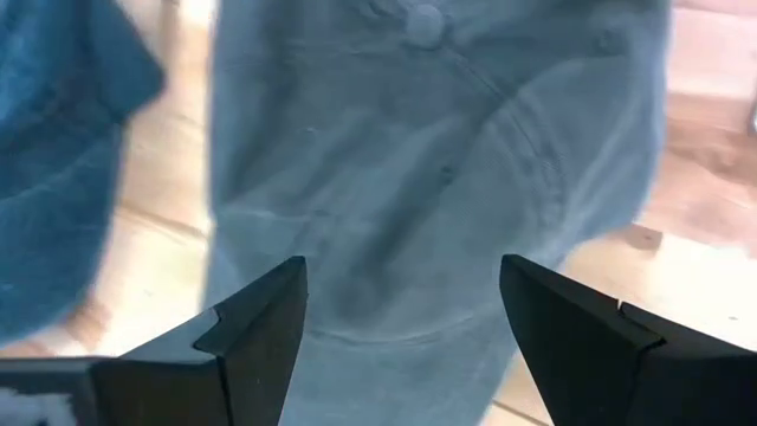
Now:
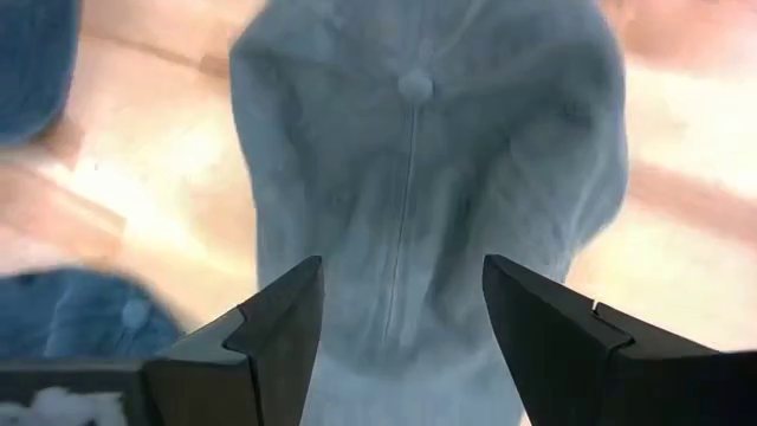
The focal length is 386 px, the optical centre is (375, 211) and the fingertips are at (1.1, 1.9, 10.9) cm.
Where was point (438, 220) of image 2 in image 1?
out of view
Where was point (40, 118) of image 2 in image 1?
[69, 304]
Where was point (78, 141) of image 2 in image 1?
[105, 324]
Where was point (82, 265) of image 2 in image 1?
out of view
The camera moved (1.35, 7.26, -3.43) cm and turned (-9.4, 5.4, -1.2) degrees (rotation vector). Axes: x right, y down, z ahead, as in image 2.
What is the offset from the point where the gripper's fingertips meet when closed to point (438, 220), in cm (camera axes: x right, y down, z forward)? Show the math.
Same point in image 1: out of view, so can't triangulate
Depth ≈ 20.4 cm
Right of the camera = (x − centre x) × depth / focal length = (438 − 375) × 20.4 / 386 = 3.3 cm
Down from the camera = (y − centre y) × depth / focal length = (220 − 211) × 20.4 / 386 = 0.5 cm
From the fingertips = (right, down, depth) − fingertips = (3.3, 0.5, 20.4) − (1.1, 1.9, 10.9) = (2.2, -1.4, 9.5) cm
Between the fingers? no
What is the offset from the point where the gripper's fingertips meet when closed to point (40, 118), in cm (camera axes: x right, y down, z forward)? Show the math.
Same point in image 1: (69, 304)
Lens distortion: small
Corrected for the turn = (69, 304) rotated by (9.4, -5.4, 1.2) degrees = (13, 237)
Parallax in y = 237 − 118 = 119 px
Pixels from centre = 237 − 211 = 26 px
Depth = (focal length × move down − pixels from centre × move ahead) / parallax = (386 × 7.26 − 26 × (-3.43)) / 119 = (2802.36 − (-89.18)) / 119 = 2891.54 / 119 = 24.3 cm
Right of the camera ≈ -21.4 cm
Down from the camera ≈ -5.9 cm
From the fingertips = (right, down, depth) − fingertips = (-21.4, -5.9, 24.3) − (1.1, 1.9, 10.9) = (-22.5, -7.8, 13.4) cm
Between the fingers? no
